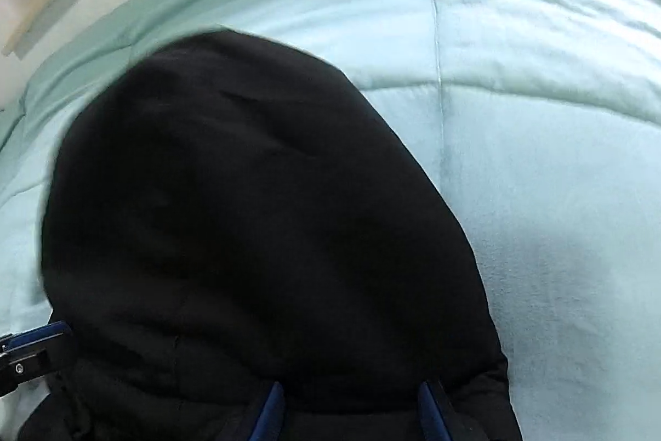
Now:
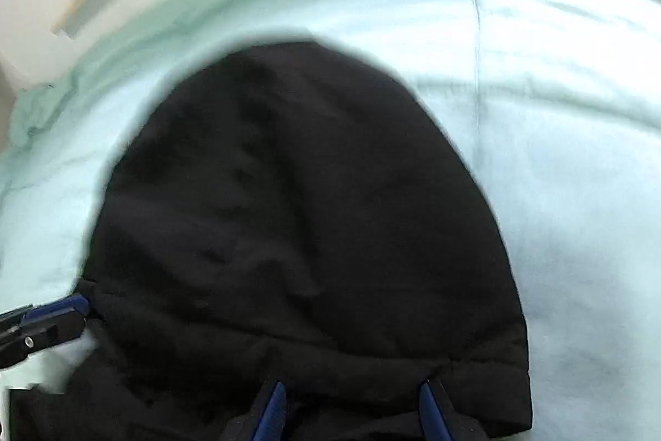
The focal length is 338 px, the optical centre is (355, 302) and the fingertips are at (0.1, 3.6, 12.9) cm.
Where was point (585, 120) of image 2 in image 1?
[562, 111]
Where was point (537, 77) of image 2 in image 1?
[507, 68]
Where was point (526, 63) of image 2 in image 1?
[493, 53]
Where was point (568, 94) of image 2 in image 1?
[542, 83]
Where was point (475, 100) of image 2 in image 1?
[438, 97]
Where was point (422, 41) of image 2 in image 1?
[373, 34]
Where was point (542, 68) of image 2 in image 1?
[511, 58]
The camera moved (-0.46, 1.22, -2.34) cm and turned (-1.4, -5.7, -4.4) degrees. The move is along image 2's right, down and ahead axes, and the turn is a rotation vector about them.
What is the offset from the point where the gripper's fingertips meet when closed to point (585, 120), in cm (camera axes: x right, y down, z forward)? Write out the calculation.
Match in image 1: (562, 111)
Lens distortion: too large to triangulate
Depth by eye ~ 13.4 cm
Right of the camera ~ 12.8 cm
Down from the camera ~ -10.1 cm
From the fingertips = (right, down, depth) - fingertips = (12.8, -10.1, 13.4) - (0.1, 3.6, 12.9) = (12.7, -13.7, 0.5) cm
If I closed now, would that point be between the fingertips? no
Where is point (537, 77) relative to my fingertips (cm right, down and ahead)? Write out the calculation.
Match in image 1: (507, 68)
Lens distortion: too large to triangulate
Depth by eye ~ 15.1 cm
Right of the camera ~ 11.3 cm
Down from the camera ~ -13.9 cm
From the fingertips = (right, down, depth) - fingertips = (11.3, -13.9, 15.1) - (0.1, 3.6, 12.9) = (11.2, -17.5, 2.2) cm
If I closed now, would that point be between the fingertips? no
